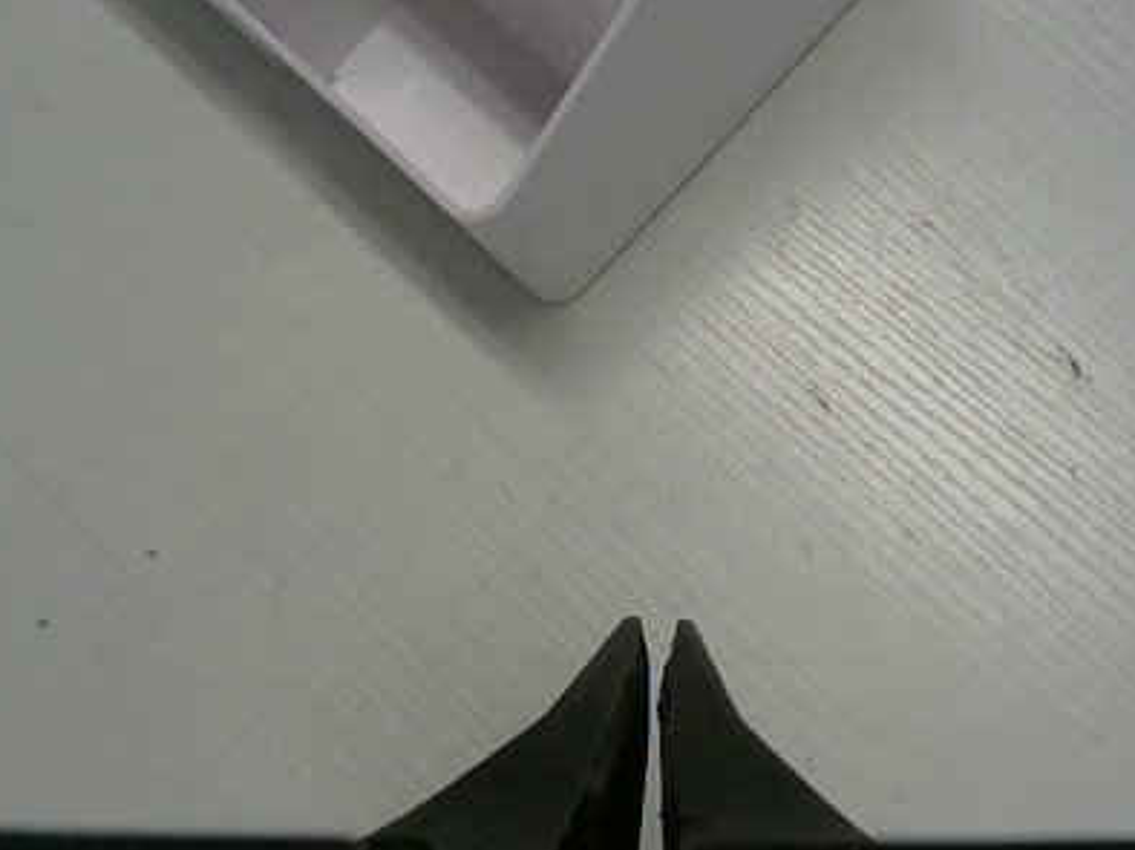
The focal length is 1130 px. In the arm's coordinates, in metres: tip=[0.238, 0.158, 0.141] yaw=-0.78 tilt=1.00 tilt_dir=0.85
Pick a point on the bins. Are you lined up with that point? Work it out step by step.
Bins: pixel (646, 131)
Going straight down, the gripper lands at: (728, 644)
Error right in the image ≈ -0.014 m
Error up in the image ≈ 0.108 m
Image right, in the arm's axes = (cos(yaw), sin(yaw)) = (cos(-0.78), sin(-0.78)) = (0.711, -0.703)
Image up, in the arm's axes = (-sin(yaw), cos(yaw)) = (0.703, 0.711)
Move = error right × image right + error up × image up = -0.014 × (0.711, -0.703) + 0.108 × (0.703, 0.711) = (0.066, 0.087) m
Goal = tip + move = (0.238, 0.158) + (0.066, 0.087) = (0.304, 0.245) m
Length of the move = √(0.066² + 0.087²) = 0.109 m
Lined up (within 0.02 m)? 0.109 ≥ 0.02, so no
